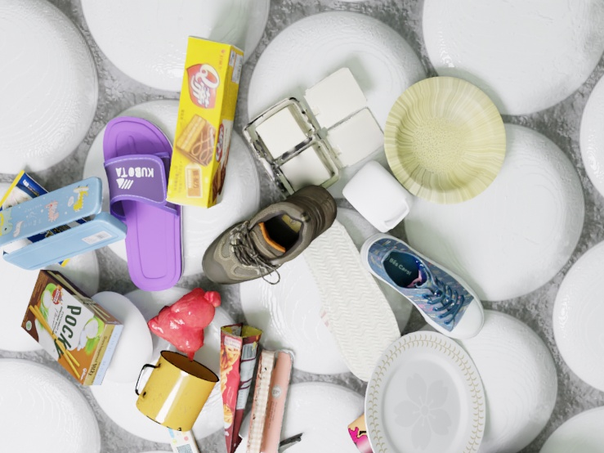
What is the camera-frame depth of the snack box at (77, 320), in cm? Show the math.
Edge pixels: (31, 295), (111, 360)
Physical size parallel to the image plane: about 15.7 cm
Apparent size = sqrt((111 - 31)^2 + (360 - 295)^2) = 103 px
Focal length: about 750 px
Depth = focal length * physical size / apparent size = 750 * 15.7 / 103 = 114.3 cm
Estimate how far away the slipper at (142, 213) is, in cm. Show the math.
Edge pixels: (131, 117), (157, 290)
Physical size parallel to the image plane: about 26.3 cm
Apparent size = sqrt((157 - 131)^2 + (290 - 117)^2) = 175 px
Depth = focal length * physical size / apparent size = 750 * 26.3 / 175 = 112.7 cm
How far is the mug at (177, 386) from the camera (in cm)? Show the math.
Edge pixels: (189, 358), (154, 422)
Physical size parallel to the image plane: about 11.3 cm
Apparent size = sqrt((189 - 154)^2 + (422 - 358)^2) = 73 px
Depth = focal length * physical size / apparent size = 750 * 11.3 / 73 = 116.1 cm
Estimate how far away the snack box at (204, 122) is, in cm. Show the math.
Edge pixels: (215, 41), (191, 205)
Physical size parallel to the image plane: about 23.9 cm
Apparent size = sqrt((215 - 191)^2 + (205 - 41)^2) = 166 px
Depth = focal length * physical size / apparent size = 750 * 23.9 / 166 = 108.0 cm
